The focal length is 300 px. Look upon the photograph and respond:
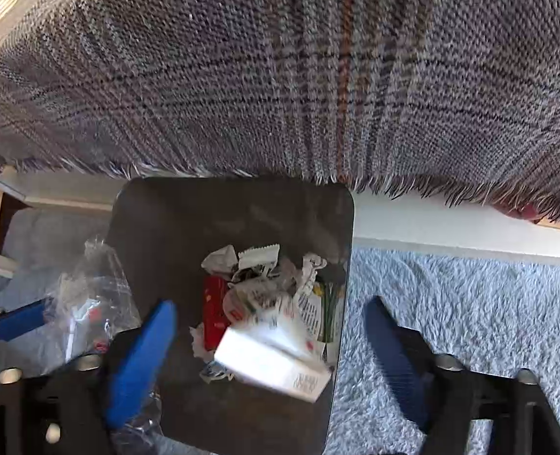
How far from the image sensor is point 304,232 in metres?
0.32

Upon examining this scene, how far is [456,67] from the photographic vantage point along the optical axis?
8.8cm

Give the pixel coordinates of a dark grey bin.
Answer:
(232, 217)

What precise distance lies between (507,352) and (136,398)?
0.46m

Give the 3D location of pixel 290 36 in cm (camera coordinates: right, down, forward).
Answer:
(0.5, -6.8, 9.3)

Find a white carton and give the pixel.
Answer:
[275,358]

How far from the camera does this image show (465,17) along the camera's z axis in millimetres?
66

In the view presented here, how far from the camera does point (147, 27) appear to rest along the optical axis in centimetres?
9.1

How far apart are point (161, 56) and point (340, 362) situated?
38.5 centimetres

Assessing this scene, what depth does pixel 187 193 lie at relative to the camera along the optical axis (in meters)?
0.23

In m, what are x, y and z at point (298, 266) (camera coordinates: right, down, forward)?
(0.020, 0.042, 0.324)

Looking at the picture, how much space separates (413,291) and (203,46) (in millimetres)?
382

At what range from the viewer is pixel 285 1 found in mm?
78

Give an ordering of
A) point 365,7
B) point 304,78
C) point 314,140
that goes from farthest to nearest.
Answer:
point 314,140 → point 304,78 → point 365,7

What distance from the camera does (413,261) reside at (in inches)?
15.28

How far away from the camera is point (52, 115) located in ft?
0.51

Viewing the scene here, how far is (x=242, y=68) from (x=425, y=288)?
0.37 meters

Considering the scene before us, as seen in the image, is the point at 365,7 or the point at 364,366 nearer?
the point at 365,7

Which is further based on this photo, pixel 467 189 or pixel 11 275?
pixel 11 275
